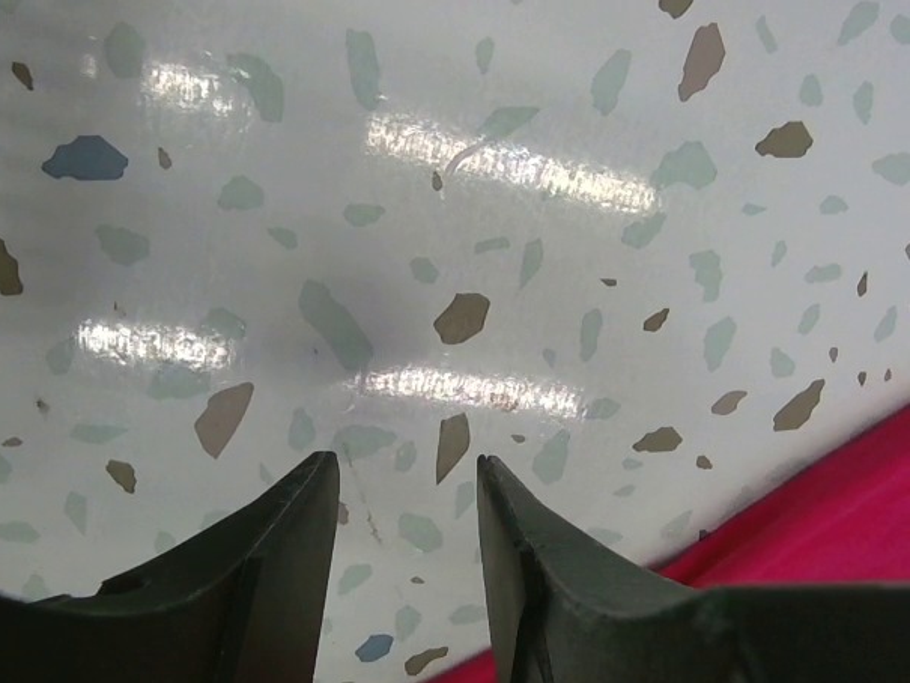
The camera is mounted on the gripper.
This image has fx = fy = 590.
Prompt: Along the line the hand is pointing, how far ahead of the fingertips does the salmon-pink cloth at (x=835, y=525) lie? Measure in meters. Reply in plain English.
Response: 0.03 m or so.

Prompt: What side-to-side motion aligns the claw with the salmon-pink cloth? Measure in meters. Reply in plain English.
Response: 0.17 m right, approximately.

